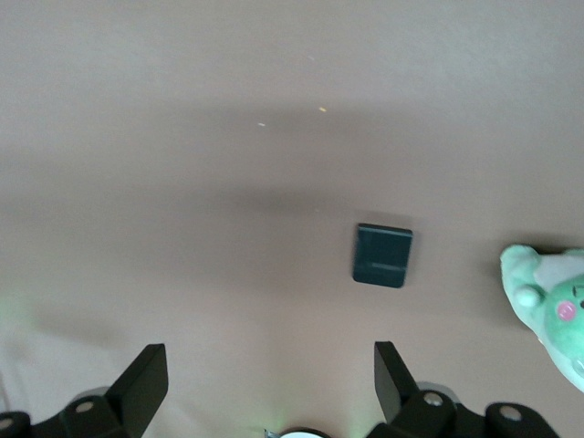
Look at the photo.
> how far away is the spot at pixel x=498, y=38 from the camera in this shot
14.5 in.
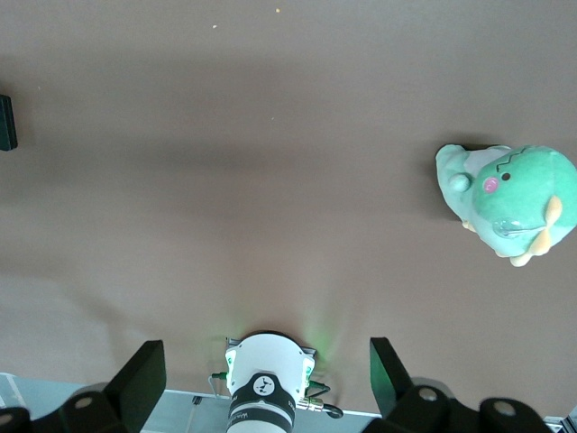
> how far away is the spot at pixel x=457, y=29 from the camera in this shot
16.9 in.
